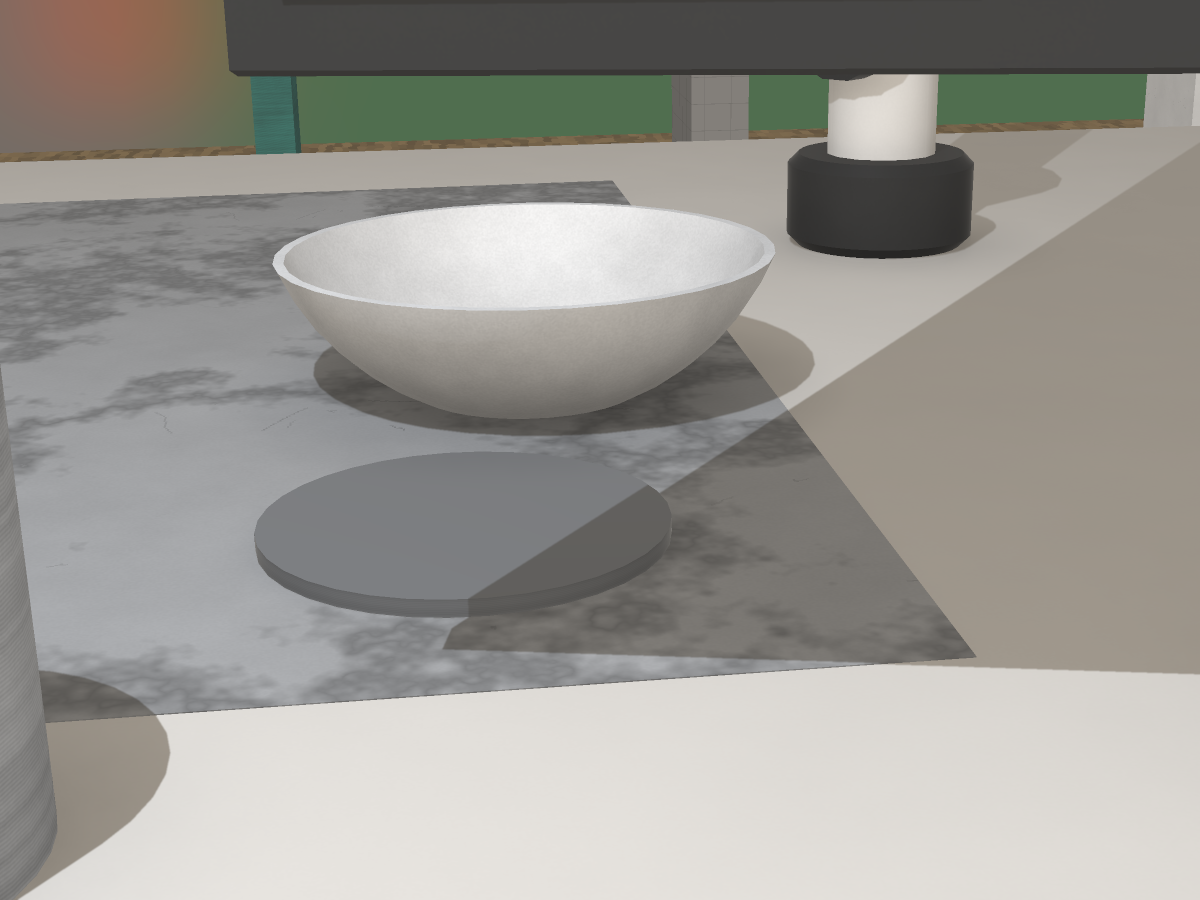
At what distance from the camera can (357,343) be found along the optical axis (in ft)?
1.557

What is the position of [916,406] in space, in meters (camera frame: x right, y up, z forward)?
(0.088, 0.012, 0.501)

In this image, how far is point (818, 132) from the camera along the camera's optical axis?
5.010 meters

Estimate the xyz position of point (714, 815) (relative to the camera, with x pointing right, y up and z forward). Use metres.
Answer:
(0.019, -0.059, 0.292)

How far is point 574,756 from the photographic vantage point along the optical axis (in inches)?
12.29

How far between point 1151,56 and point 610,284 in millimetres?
313

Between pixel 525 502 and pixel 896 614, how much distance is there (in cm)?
9.7

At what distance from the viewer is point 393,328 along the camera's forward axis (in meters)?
0.459

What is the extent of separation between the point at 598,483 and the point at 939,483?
84mm

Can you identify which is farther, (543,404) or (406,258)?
(406,258)

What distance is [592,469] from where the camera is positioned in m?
0.442

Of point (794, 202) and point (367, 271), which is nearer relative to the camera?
point (367, 271)

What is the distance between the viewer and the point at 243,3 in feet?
0.901

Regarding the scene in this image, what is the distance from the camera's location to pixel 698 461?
1.505ft

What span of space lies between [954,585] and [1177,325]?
0.777 ft

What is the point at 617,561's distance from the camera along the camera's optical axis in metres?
0.385

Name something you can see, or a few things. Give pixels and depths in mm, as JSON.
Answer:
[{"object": "bowl", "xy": [520, 273], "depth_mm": 573}]

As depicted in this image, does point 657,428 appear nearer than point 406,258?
Yes
